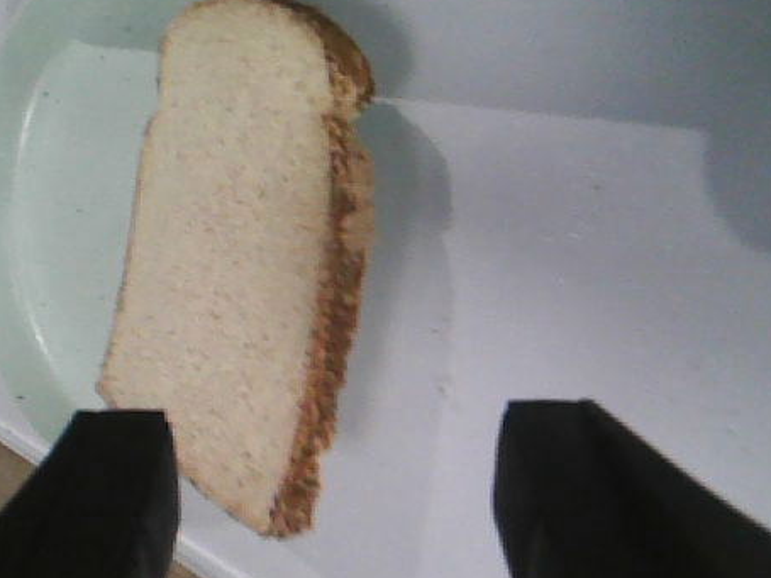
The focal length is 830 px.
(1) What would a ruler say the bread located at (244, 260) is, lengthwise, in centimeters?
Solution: 13.6
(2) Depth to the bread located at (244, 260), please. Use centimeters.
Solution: 23.1
